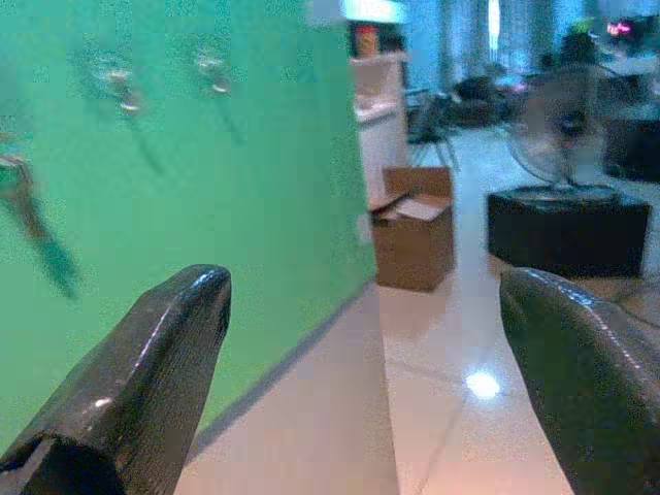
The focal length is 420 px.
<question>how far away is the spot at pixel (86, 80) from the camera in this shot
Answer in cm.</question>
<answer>26 centimetres</answer>
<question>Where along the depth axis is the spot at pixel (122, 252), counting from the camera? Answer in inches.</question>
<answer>12 inches</answer>
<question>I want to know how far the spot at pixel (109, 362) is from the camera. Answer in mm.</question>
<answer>63 millimetres</answer>
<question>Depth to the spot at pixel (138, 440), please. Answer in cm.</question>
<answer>6 centimetres</answer>
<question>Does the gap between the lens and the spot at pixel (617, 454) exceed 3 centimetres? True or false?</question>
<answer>True</answer>
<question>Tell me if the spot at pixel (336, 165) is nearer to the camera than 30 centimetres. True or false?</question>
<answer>False</answer>
